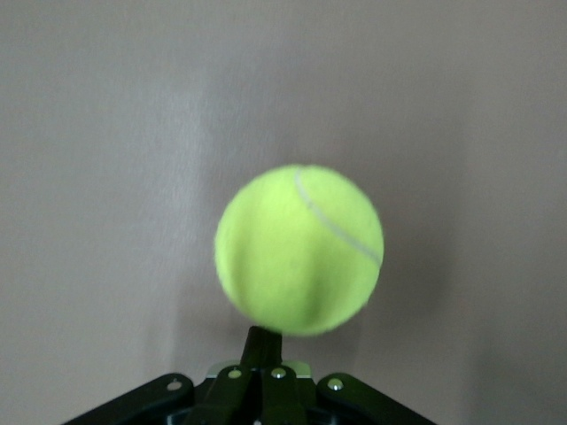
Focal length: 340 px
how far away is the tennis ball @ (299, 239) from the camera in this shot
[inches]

About 4.8 in.

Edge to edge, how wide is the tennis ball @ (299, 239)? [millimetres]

Probably around 63 mm.

